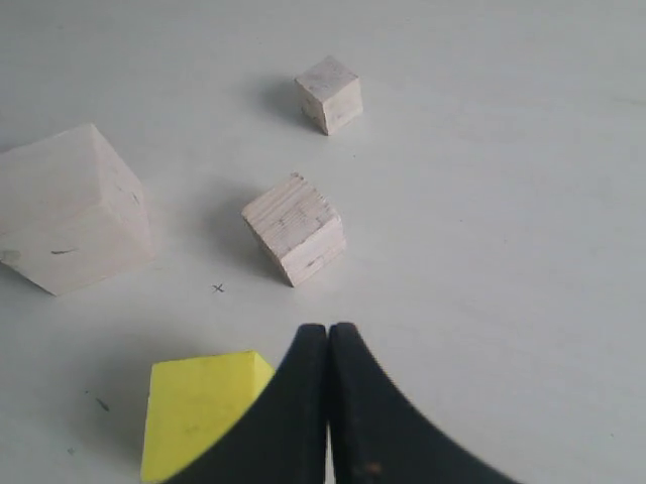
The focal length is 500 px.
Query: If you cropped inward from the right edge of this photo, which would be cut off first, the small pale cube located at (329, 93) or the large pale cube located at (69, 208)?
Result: the small pale cube
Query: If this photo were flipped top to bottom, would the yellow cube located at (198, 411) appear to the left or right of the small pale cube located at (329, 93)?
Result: left
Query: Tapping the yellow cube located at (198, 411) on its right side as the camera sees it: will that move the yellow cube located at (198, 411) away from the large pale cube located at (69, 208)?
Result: no
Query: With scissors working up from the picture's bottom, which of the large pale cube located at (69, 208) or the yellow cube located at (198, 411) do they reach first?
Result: the yellow cube
